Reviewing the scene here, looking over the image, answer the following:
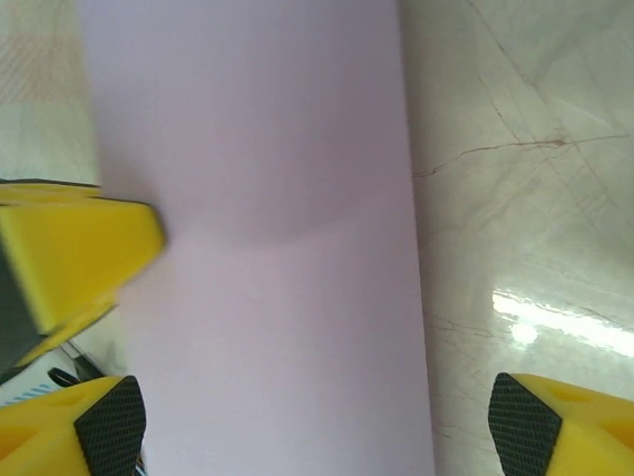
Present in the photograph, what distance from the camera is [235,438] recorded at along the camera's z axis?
142 mm

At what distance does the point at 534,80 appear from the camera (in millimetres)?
110

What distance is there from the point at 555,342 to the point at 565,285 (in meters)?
0.019

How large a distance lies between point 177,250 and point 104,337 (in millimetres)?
331

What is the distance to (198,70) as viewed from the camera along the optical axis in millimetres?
119

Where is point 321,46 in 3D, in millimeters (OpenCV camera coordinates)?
(1, -51, 116)

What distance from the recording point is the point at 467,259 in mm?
138

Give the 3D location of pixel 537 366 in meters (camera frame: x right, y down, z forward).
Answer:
(0.067, 0.039, 0.133)

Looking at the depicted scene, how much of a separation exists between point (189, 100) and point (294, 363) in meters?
0.083

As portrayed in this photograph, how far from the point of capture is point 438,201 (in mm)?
139

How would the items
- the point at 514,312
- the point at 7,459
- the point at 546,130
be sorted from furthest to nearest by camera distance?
the point at 514,312, the point at 546,130, the point at 7,459

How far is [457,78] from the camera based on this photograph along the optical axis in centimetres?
12.3

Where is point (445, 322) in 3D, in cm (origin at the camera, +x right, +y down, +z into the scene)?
(4.4, 2.9, 15.1)

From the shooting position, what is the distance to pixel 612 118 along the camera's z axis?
0.334 feet

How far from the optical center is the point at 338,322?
0.132 m

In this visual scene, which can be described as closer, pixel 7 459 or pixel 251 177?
pixel 7 459

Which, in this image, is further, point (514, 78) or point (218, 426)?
point (218, 426)

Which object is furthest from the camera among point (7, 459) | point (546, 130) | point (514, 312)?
point (514, 312)

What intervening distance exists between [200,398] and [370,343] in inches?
2.28

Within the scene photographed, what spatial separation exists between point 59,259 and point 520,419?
112mm

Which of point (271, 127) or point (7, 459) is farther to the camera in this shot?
point (271, 127)

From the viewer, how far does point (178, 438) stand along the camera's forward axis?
5.80 inches

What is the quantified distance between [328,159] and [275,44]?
1.33 inches
